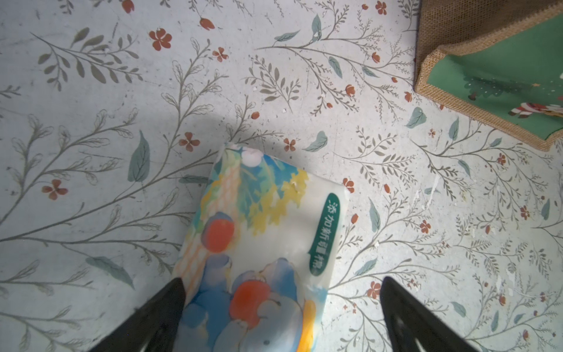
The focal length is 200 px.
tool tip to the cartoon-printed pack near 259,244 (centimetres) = 2.3
